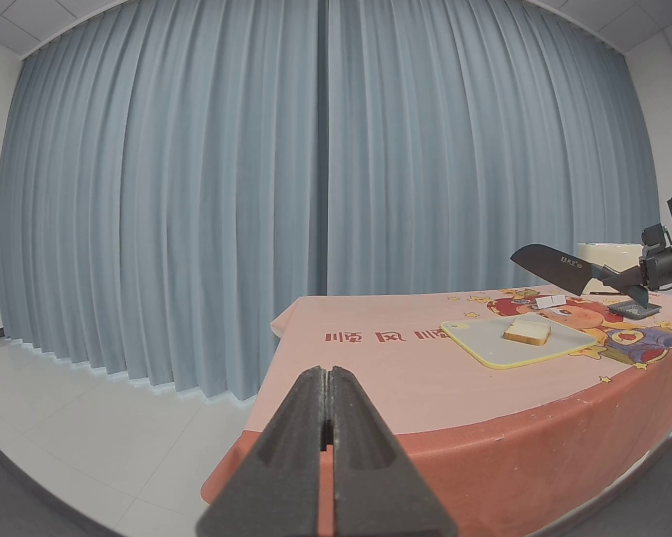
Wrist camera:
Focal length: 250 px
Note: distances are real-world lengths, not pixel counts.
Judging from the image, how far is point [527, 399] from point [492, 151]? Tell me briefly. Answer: Just about 142.0 cm.
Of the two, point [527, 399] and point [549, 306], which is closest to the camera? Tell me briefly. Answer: Point [527, 399] is closer.
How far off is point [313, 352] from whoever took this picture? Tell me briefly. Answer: Its depth is about 39.3 cm.
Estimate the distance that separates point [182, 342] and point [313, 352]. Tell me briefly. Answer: Best guess: 119.9 cm.
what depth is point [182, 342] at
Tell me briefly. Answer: Maybe 124.2 cm.
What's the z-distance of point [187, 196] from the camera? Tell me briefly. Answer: Estimated at 116.0 cm.
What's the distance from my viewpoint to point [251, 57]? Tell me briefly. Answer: Roughly 106.1 cm.
